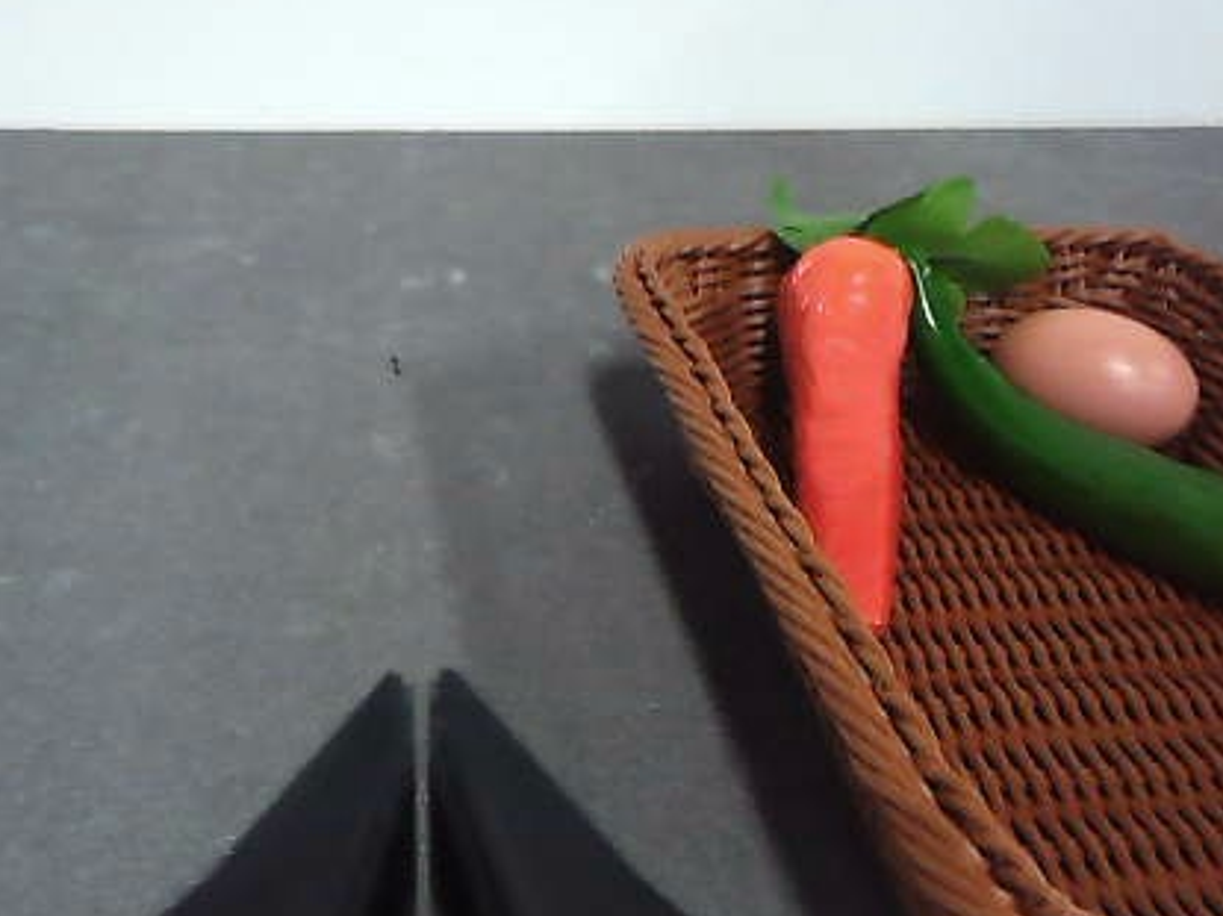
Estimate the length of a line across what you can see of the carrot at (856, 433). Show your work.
Real span ≈ 2.9 cm
Endpoints: (795, 429), (901, 436)
Span in pixels = √((901 - 795)² + (436 - 429)²) = 106 px
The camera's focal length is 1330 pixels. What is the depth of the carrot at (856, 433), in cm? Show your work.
Depth = focal length · real span / span in pixels = 1330 · 2.9 / 106 = 36.4 cm
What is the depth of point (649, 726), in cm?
32.2
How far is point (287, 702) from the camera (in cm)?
32.7
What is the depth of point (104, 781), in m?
0.304
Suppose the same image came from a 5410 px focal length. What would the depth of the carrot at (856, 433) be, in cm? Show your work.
Depth = focal length · real span / span in pixels = 5410 · 2.9 / 106 = 148.0 cm
